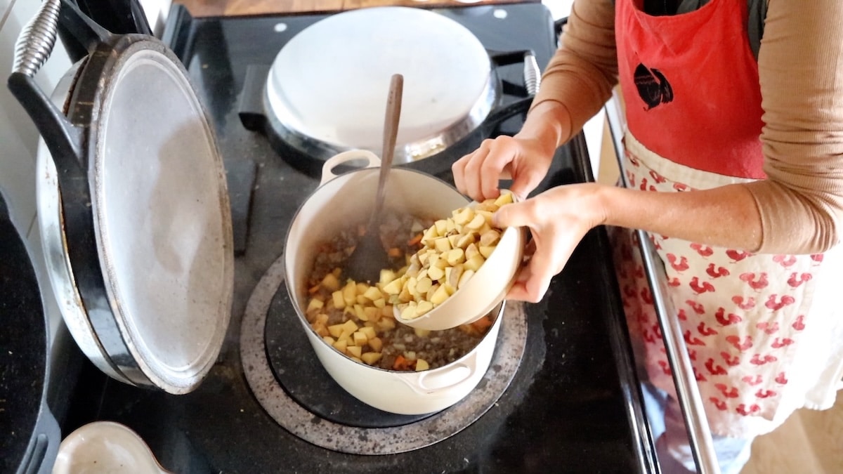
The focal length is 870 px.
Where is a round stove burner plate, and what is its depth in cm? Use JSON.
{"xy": [369, 435], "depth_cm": 100.7}
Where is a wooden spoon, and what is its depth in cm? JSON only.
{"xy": [371, 241], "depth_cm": 111.2}
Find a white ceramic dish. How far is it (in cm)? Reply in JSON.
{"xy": [477, 286], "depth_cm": 84.5}
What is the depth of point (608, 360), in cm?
106.0
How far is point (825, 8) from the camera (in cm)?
78.9
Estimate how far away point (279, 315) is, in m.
1.11
